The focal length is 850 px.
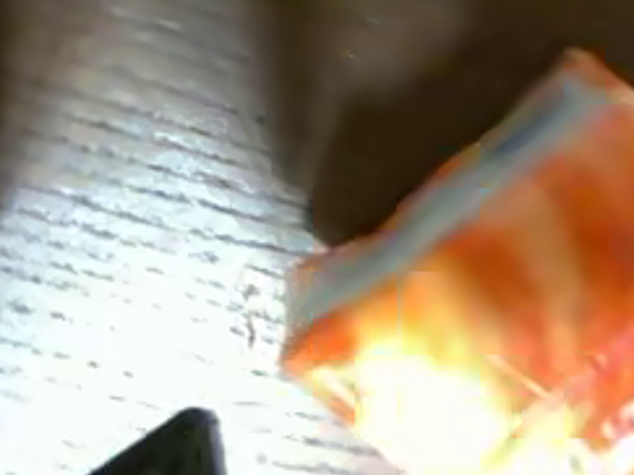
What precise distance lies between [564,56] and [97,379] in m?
0.083

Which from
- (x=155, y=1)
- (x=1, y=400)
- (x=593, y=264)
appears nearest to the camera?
(x=593, y=264)

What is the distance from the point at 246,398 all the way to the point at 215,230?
2.8 centimetres

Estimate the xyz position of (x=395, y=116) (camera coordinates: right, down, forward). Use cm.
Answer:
(1.1, -1.7, 11.7)

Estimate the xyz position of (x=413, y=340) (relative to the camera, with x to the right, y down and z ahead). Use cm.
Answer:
(1.1, 1.1, 9.4)

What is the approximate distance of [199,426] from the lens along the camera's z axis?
0.097m

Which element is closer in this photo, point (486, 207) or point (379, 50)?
point (486, 207)

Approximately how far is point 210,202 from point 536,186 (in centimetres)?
5.1

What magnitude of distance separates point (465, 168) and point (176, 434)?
0.147ft

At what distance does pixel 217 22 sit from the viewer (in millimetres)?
114

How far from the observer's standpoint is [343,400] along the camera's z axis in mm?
99

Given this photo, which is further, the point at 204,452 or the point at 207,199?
the point at 207,199

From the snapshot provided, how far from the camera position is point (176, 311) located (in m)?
0.131

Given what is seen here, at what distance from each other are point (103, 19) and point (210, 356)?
0.167 ft

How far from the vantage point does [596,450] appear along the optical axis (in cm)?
9.7

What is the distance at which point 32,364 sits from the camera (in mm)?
136

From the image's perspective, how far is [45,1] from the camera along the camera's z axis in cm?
11.4

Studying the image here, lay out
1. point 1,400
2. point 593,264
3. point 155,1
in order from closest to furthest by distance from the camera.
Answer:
1. point 593,264
2. point 155,1
3. point 1,400

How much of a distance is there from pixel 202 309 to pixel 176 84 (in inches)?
1.32

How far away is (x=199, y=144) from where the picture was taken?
0.121m

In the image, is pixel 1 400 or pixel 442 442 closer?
pixel 442 442

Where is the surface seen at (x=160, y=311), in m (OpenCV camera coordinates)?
(-0.022, 0.010, 0.132)

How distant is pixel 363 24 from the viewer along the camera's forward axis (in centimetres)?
11.2
